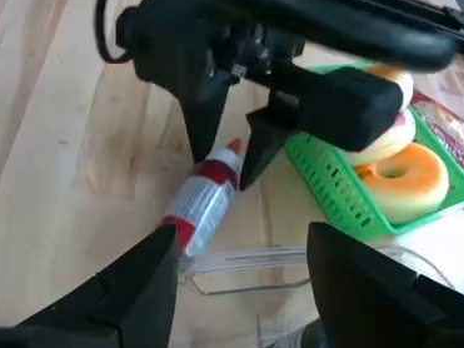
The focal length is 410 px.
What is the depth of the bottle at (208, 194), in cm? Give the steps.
Real span ≈ 3.3 cm
Edge pixels: (185, 180), (227, 206)
Span in pixels = sqrt((227 - 185)^2 + (206 - 180)^2) = 49 px
Distance from the camera = focal length * real span / span in pixels = 410 * 3.3 / 49 = 27.6 cm
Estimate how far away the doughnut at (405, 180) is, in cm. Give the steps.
Real span ≈ 5.0 cm
Edge pixels: (394, 155), (422, 214)
Span in pixels = sqrt((422 - 394)^2 + (214 - 155)^2) = 65 px
Distance from the camera = focal length * real span / span in pixels = 410 * 5.0 / 65 = 31.5 cm
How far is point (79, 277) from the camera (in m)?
0.245
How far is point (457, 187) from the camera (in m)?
0.321
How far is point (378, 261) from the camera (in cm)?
8.0
